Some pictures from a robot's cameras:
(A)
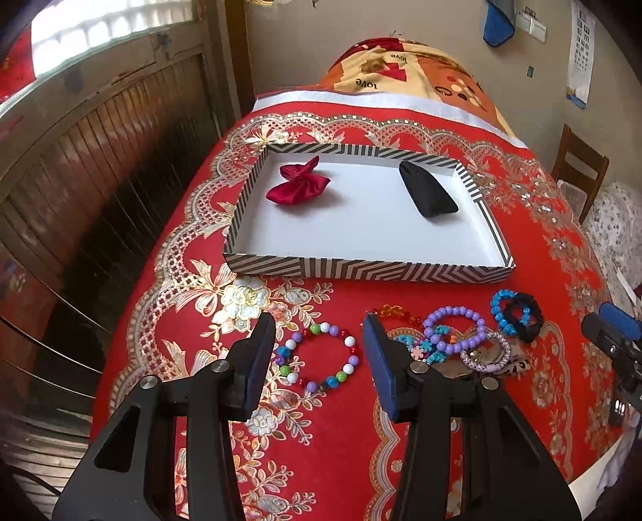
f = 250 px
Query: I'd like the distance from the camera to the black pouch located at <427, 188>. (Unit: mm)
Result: 303
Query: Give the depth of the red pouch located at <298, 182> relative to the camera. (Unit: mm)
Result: 316
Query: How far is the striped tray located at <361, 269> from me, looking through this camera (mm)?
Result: 235
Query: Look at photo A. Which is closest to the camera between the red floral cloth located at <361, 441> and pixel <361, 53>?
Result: red floral cloth located at <361, 441>
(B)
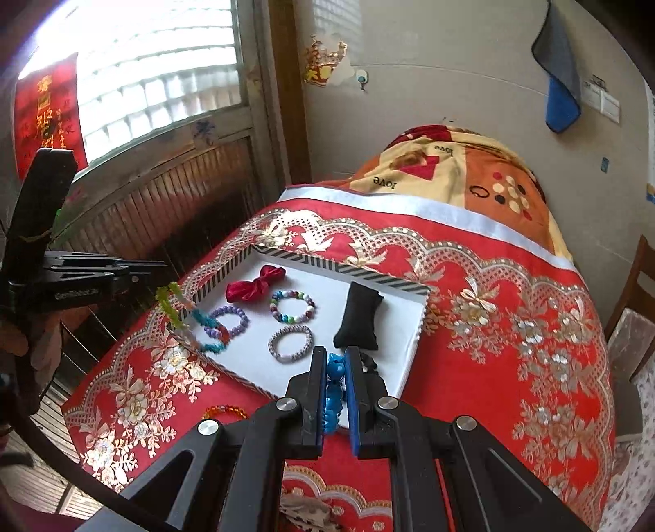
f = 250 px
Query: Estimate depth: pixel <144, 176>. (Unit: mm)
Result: 398
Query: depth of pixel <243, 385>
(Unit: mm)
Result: 290
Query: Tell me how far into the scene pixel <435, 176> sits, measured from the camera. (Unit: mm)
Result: 488
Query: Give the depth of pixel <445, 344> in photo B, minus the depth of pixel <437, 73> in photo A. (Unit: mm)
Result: -190
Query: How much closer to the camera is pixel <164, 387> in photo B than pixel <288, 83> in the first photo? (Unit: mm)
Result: 406
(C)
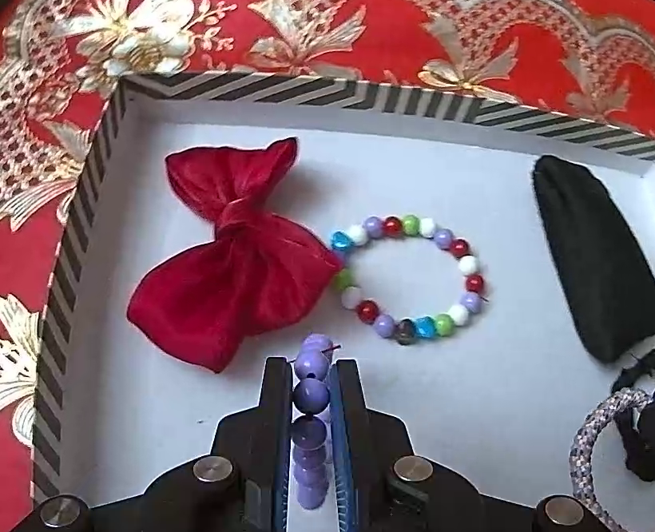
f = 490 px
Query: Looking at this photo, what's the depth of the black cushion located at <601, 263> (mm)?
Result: 210
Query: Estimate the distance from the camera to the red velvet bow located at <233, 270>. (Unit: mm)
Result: 187
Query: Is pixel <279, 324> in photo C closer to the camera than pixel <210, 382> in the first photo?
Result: No.
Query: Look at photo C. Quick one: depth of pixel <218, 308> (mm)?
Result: 179
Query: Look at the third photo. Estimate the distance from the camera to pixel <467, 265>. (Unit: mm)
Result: 223
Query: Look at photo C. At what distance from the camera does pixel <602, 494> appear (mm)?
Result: 190
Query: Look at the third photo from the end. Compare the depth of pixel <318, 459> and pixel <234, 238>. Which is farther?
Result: pixel <234, 238>
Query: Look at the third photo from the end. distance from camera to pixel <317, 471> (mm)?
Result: 150
